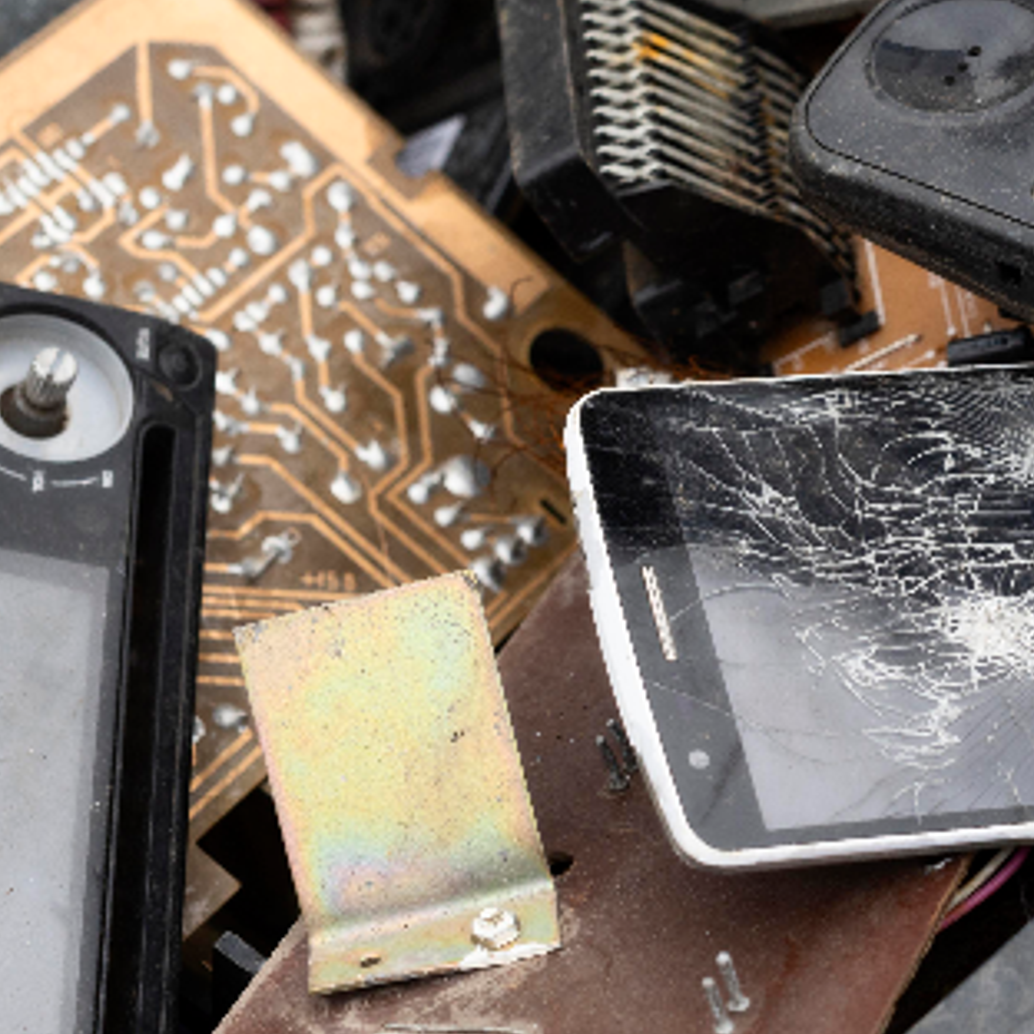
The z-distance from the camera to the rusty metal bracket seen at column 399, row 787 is 45.3 centimetres.
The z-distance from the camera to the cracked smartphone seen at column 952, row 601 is 46.6 centimetres.
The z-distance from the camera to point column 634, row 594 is 45.5 centimetres.
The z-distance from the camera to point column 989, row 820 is 44.0 centimetres.
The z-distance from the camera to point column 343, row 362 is 57.0 centimetres.
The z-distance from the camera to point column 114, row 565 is 49.5 centimetres.
